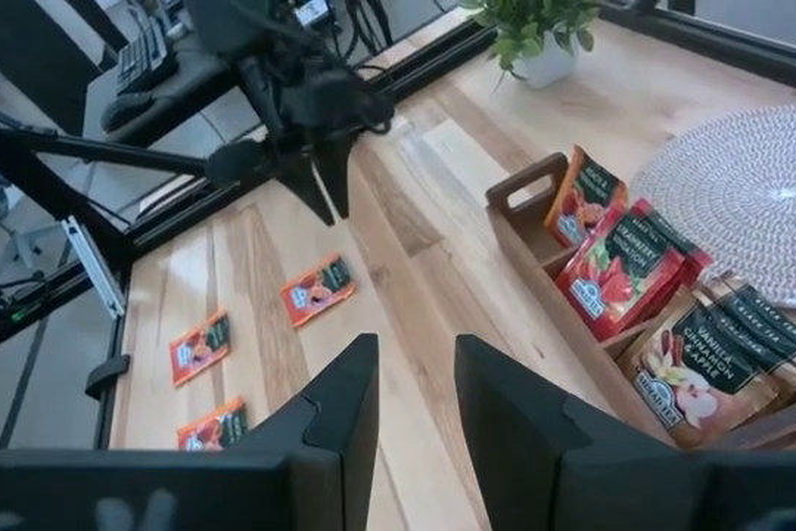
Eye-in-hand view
### Looking at the orange packet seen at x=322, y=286, would the red tea sachet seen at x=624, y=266 have to come closer to the camera or go farther from it to end up there?
farther

### Horizontally, relative to the orange packet, is the red tea sachet left or right in the picture?
right

